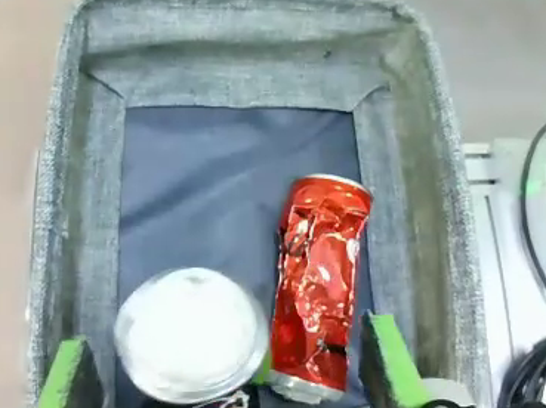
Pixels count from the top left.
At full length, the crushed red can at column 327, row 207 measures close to 12 centimeters.
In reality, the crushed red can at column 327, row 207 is 4 centimeters wide.
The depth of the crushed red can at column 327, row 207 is 30 centimeters.
